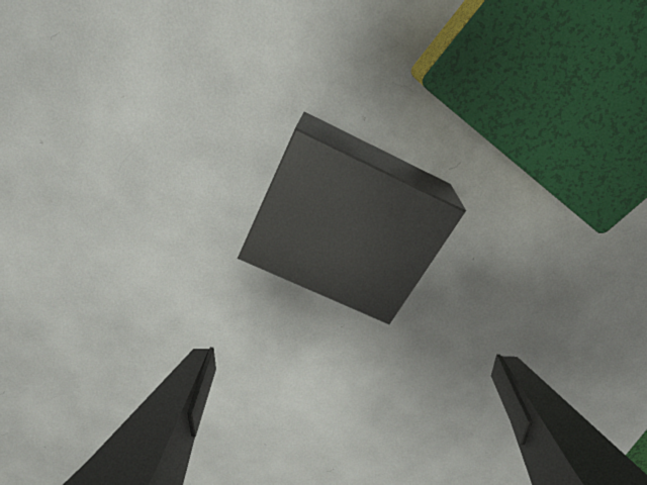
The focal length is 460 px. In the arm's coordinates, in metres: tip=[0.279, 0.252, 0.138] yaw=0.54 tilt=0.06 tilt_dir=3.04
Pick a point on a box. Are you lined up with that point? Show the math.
Box: pixel (350, 220)
Going straight down, the gripper lands at: (354, 261)
Offset right in the image ≈ -0.002 m
Offset up in the image ≈ 0.018 m
Image right, in the arm's axes = (cos(yaw), sin(yaw)) = (cos(0.54), sin(0.54)) = (0.858, 0.514)
Image up, in the arm's axes = (-sin(yaw), cos(yaw)) = (-0.514, 0.858)
Move = offset right × image right + offset up × image up = -0.002 × (0.858, 0.514) + 0.018 × (-0.514, 0.858) = (-0.011, 0.014) m
Goal = tip + move = (0.279, 0.252) + (-0.011, 0.014) = (0.268, 0.266) m
Length of the move = √((-0.011)² + 0.014²) = 0.018 m
Lined up (within 0.02 m)? 0.018 < 0.02, so yes
